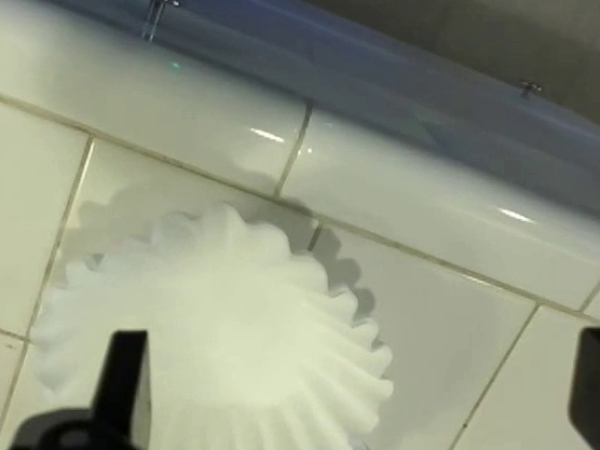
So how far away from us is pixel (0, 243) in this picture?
35.9 centimeters.
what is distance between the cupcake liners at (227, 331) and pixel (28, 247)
10.2 centimeters.
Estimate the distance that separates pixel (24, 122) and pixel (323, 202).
13.7 centimeters.
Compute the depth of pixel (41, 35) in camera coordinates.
32.8 centimeters.
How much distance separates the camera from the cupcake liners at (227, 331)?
37.6 centimeters.
